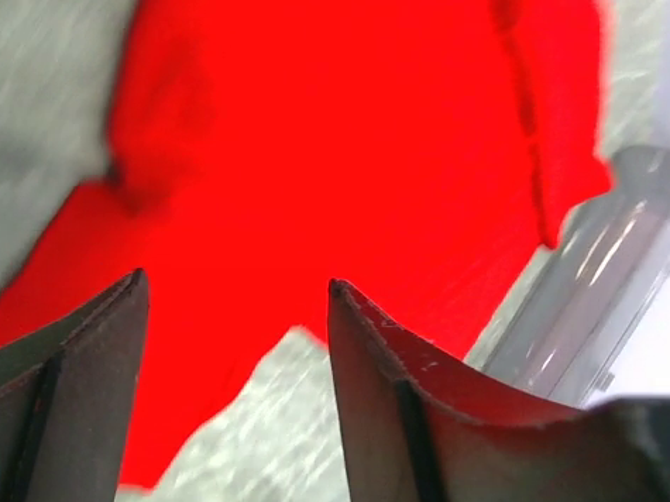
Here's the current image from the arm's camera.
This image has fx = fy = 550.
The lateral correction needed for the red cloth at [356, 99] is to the right.
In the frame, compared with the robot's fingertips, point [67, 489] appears lower.
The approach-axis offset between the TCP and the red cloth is 6.0 inches.
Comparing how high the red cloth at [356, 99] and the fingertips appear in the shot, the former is higher.
